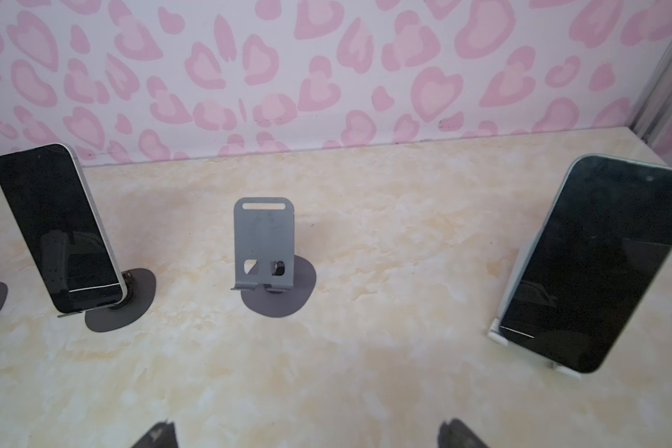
If the black phone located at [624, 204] slid straight toward the gripper, which way would it move across this image, right or left? Answer: left
Would a gripper entering from the right border of the photo reach the black phone sooner than one entering from the left border? Answer: yes
Is the grey stand located at [107, 319] closer to the left or right edge of the photo? Answer: left
